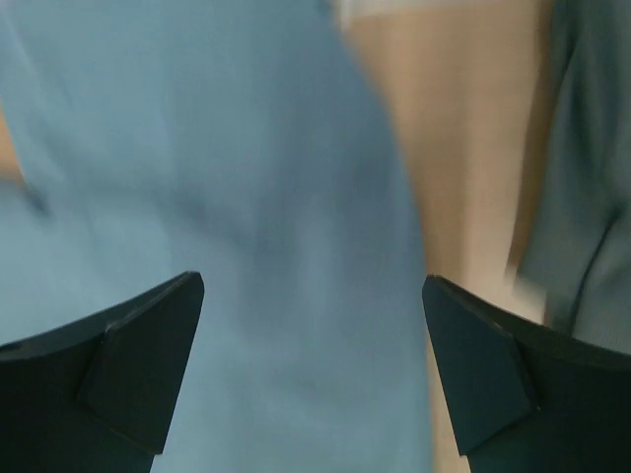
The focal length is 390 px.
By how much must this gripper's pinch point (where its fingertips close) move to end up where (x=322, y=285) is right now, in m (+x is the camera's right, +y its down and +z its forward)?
(0.006, 0.008, 0.056)

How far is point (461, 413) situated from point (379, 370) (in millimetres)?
95

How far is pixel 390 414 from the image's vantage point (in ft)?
0.669

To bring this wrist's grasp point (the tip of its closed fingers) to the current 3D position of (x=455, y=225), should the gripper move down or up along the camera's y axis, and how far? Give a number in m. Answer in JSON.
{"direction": "up", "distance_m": 0.023}

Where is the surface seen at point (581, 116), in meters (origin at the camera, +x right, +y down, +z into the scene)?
(0.103, -0.047, 0.149)

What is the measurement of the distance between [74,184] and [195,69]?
10.9cm

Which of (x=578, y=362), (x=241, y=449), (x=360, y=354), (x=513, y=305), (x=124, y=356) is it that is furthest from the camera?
(x=241, y=449)

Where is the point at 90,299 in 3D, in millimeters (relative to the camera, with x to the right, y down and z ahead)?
(-147, 41, 249)

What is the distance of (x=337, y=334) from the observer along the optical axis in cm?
20.7

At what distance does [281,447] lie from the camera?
8.82 inches

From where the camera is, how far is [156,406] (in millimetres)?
110

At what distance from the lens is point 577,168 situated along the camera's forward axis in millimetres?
150

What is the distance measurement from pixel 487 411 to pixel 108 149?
237 millimetres

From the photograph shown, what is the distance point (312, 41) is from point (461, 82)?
0.249ft

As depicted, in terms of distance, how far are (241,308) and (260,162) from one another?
8.3cm

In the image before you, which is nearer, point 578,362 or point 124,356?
point 578,362

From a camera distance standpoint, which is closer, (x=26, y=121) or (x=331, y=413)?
(x=331, y=413)

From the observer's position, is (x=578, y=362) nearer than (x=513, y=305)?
Yes

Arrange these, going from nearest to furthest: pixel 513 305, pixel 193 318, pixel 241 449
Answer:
pixel 193 318 → pixel 513 305 → pixel 241 449

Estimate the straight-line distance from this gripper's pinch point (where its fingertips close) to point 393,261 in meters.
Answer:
0.061

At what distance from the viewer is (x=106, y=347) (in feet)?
0.274

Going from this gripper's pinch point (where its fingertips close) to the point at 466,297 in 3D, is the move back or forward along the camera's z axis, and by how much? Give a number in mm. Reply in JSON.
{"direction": "back", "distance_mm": 33}

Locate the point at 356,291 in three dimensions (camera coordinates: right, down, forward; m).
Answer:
(0.020, 0.029, 0.201)

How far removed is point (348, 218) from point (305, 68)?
0.260ft

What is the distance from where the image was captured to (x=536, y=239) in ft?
0.558

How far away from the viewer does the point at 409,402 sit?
0.658 ft

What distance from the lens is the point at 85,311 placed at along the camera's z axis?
25.1cm
